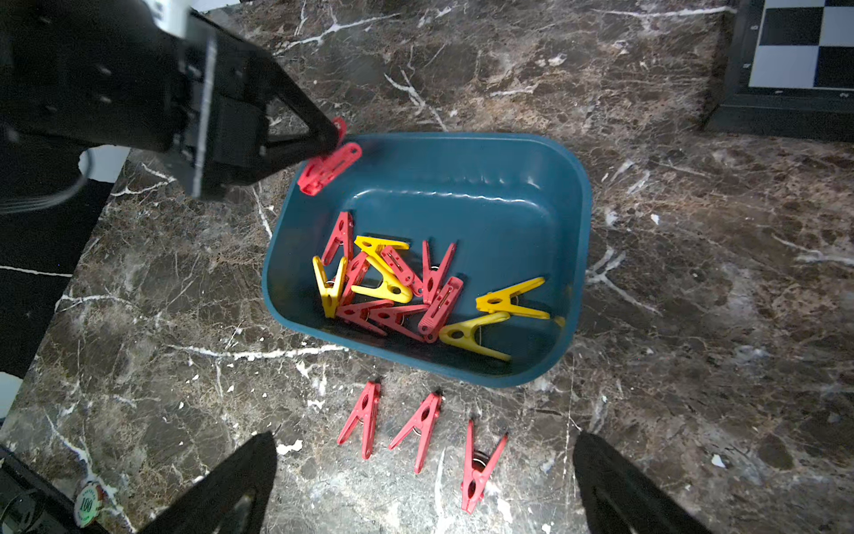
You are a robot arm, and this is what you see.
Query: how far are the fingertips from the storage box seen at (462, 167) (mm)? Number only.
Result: 216
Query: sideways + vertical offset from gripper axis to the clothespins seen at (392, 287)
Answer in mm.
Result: left 29; down 46
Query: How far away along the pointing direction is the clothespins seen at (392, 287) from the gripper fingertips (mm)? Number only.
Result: 181
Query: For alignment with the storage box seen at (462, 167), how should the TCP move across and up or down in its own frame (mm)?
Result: right 32; up 49
